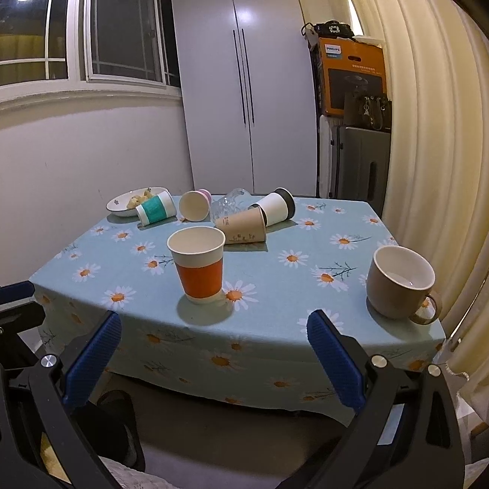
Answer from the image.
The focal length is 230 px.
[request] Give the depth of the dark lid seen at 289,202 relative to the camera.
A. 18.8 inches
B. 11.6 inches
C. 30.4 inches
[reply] A. 18.8 inches
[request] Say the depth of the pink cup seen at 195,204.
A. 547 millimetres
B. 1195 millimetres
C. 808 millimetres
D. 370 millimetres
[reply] A. 547 millimetres
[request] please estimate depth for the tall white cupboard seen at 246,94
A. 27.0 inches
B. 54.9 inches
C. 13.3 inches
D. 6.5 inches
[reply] B. 54.9 inches
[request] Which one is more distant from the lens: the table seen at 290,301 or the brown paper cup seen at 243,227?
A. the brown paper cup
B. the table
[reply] A. the brown paper cup
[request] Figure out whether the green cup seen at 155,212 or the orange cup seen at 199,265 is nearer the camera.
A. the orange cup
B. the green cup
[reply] A. the orange cup
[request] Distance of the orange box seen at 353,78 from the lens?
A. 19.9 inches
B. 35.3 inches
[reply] B. 35.3 inches
